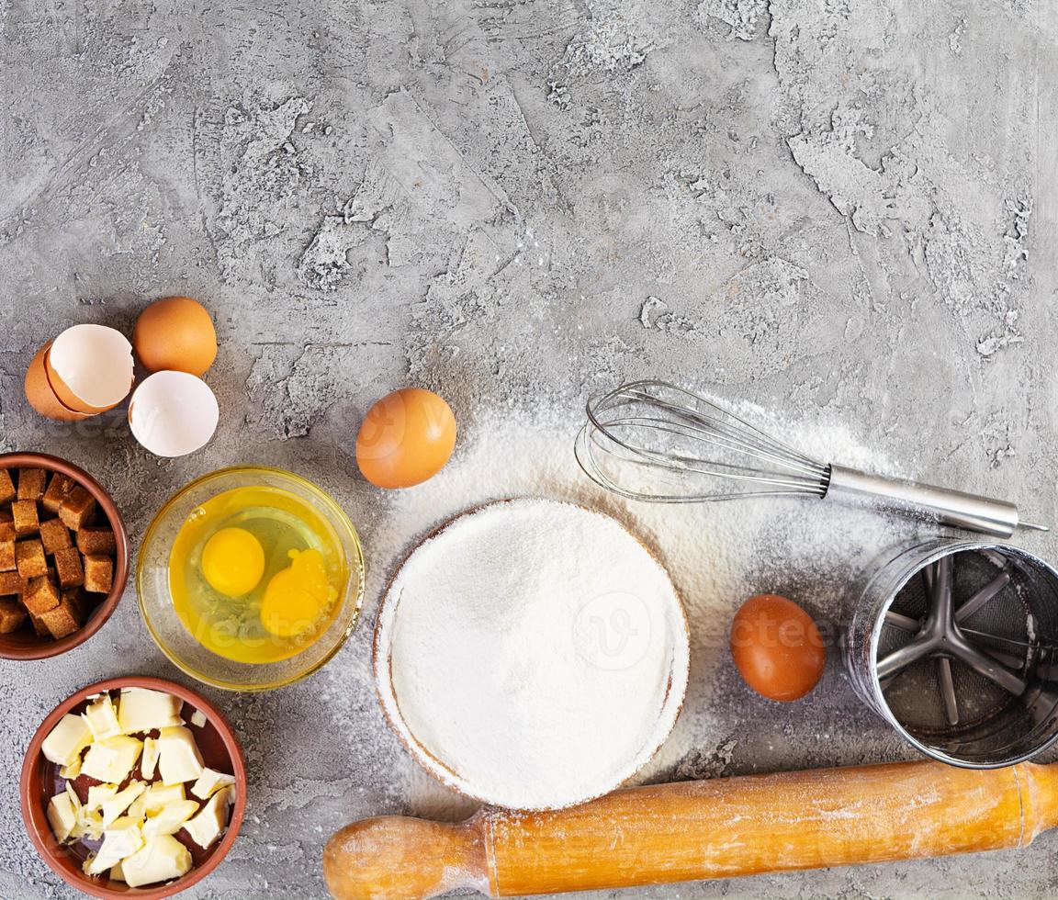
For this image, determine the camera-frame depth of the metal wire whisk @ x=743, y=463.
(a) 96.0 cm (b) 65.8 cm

b

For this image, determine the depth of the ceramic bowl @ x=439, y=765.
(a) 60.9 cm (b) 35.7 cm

a

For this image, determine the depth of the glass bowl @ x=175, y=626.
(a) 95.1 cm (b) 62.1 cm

b

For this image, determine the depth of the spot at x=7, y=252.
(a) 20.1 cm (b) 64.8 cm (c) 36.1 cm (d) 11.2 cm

b

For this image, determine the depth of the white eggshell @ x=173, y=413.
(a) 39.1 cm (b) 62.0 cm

b

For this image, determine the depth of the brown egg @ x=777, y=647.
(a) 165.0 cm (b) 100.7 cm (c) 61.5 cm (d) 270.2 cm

c

